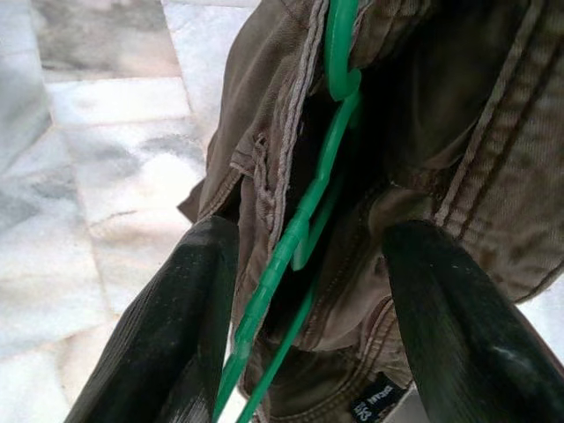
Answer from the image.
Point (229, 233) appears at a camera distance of 8.1 cm.
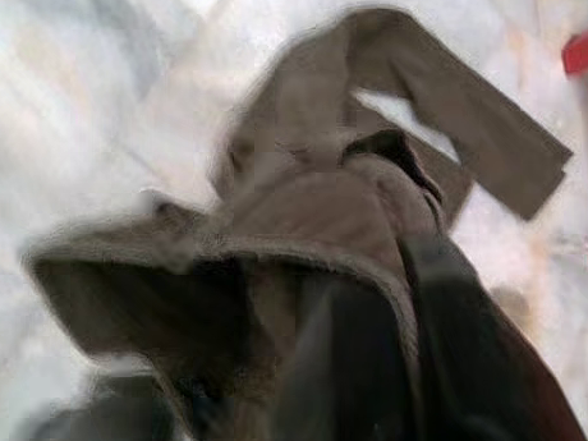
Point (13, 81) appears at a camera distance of 59.5 cm.
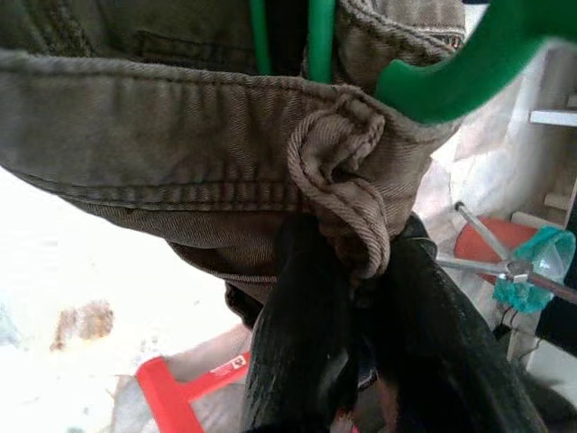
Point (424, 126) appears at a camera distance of 6.1 cm.
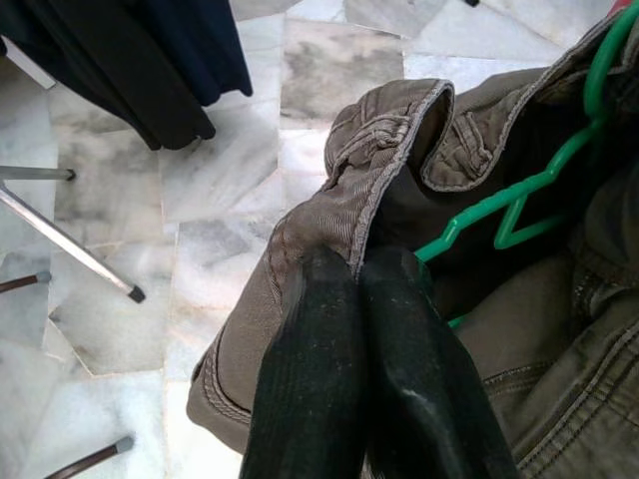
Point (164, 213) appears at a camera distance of 93.3 cm.
